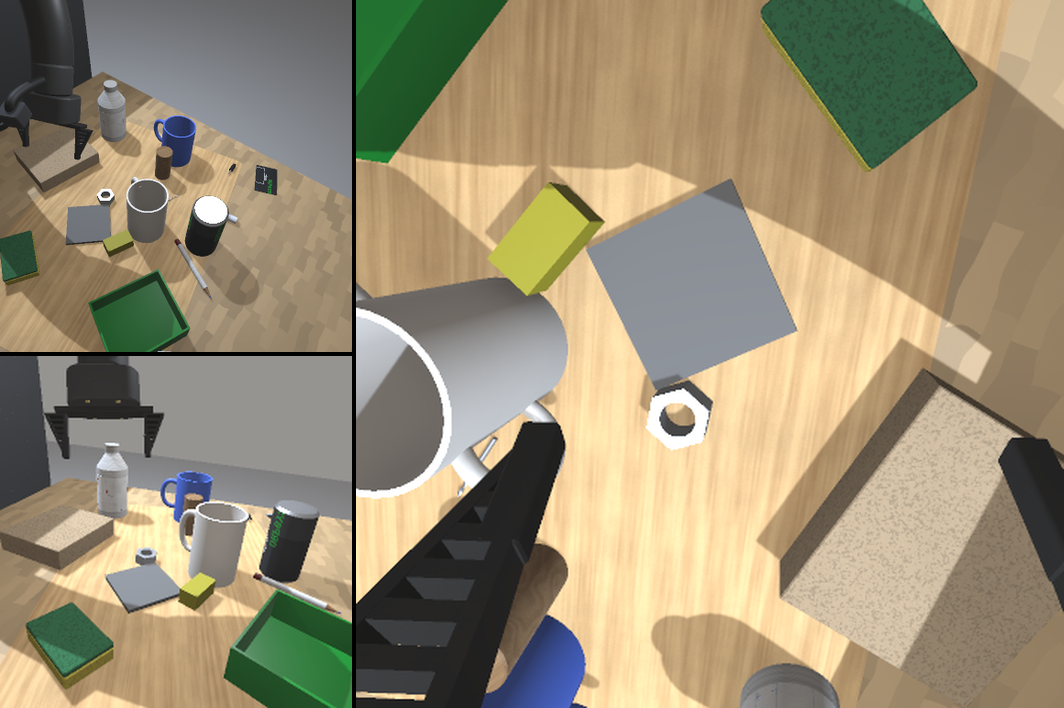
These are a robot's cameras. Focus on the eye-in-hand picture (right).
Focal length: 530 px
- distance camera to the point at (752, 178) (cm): 27.2
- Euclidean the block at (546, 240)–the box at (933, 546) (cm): 25.3
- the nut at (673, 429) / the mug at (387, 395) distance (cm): 14.5
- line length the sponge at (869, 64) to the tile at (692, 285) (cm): 13.2
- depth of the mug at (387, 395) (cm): 26.9
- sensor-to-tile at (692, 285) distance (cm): 28.4
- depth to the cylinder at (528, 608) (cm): 29.6
